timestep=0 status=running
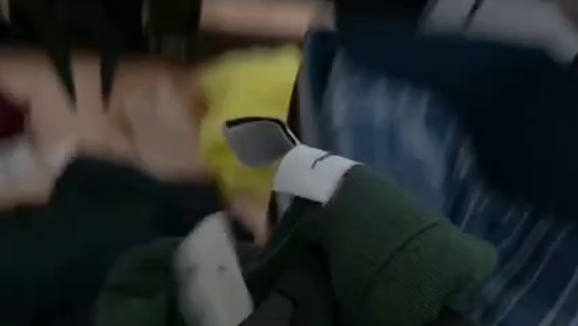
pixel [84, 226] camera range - 13.3 inches
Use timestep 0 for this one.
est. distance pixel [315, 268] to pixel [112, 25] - 12.7 inches
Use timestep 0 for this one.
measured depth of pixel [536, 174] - 16.5 inches
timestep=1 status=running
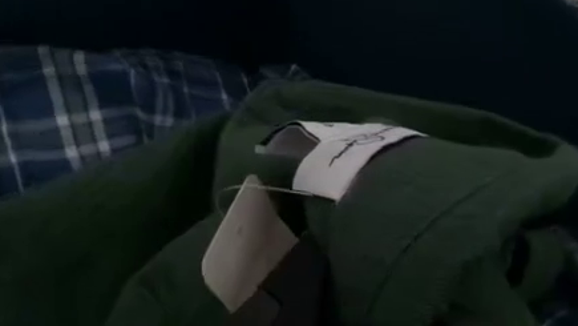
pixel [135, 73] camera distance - 9.6 inches
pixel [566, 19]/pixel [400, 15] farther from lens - pixel [400, 15]
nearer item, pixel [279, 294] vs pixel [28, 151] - pixel [279, 294]
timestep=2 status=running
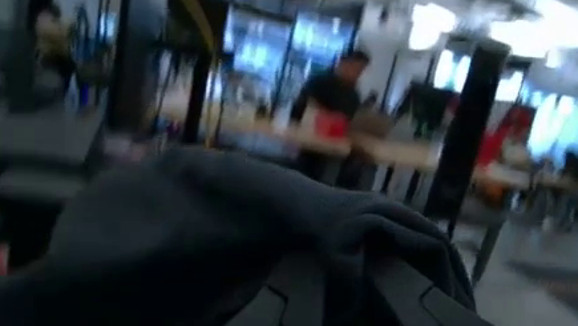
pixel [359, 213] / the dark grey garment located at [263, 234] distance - 0.9 inches
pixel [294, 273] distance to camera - 3.1 inches
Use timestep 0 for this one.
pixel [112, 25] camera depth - 13.5 inches
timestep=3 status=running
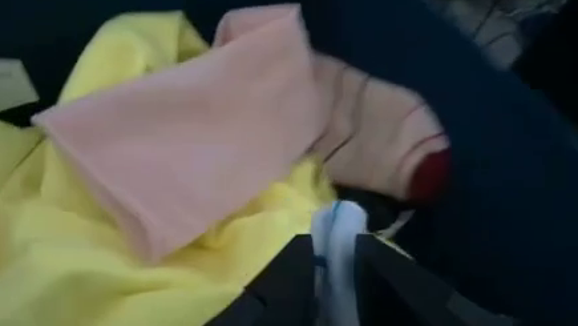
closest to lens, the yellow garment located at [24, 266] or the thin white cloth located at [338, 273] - the thin white cloth
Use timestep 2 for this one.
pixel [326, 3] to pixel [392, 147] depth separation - 69.7 inches
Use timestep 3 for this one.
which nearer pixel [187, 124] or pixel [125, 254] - pixel [125, 254]
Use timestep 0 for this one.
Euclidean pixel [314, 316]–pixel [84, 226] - 12.6 inches
